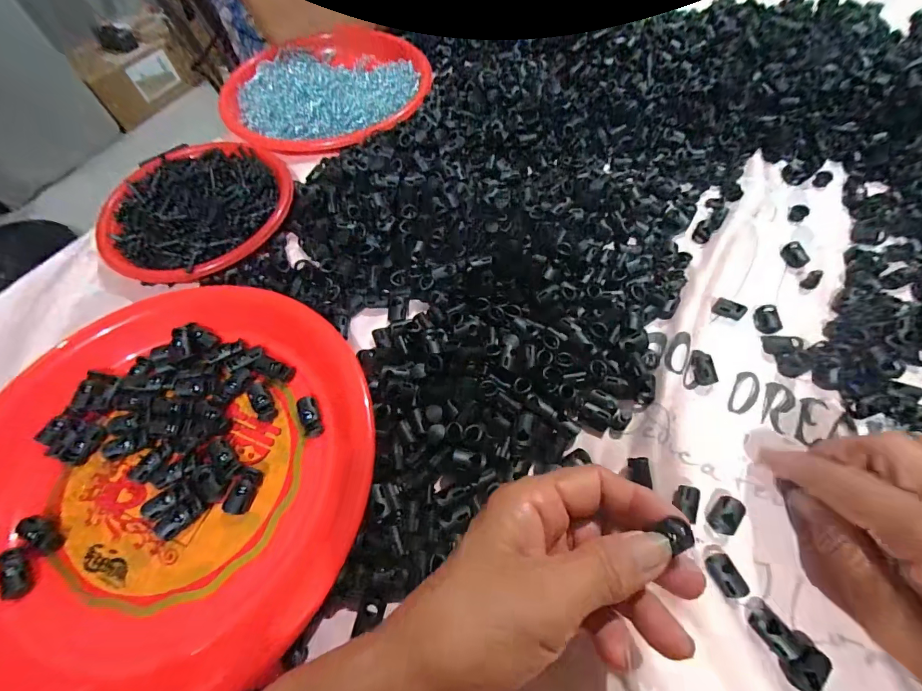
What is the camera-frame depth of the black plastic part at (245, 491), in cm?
24.1
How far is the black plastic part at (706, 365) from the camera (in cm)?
27.0
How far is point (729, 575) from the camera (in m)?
0.21
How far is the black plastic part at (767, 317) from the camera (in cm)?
28.5
